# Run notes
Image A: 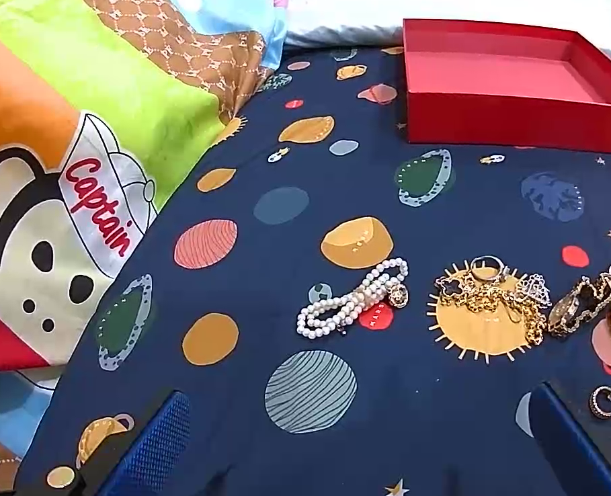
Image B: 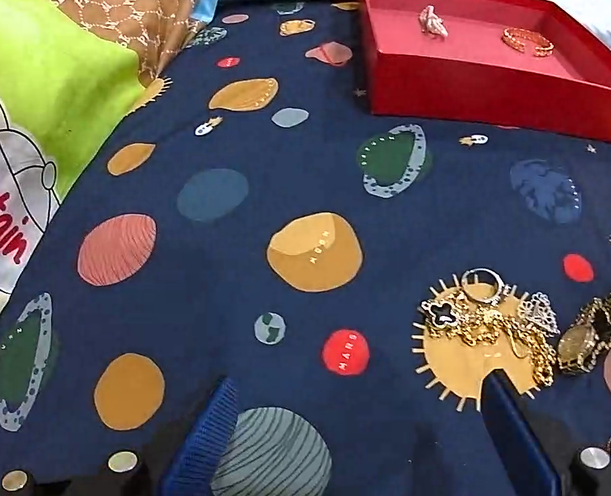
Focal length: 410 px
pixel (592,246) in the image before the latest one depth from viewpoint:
0.229 m
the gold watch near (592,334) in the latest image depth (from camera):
0.148 m
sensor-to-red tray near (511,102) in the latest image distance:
0.250 m
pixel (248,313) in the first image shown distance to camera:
0.241 m
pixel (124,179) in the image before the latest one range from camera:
0.301 m
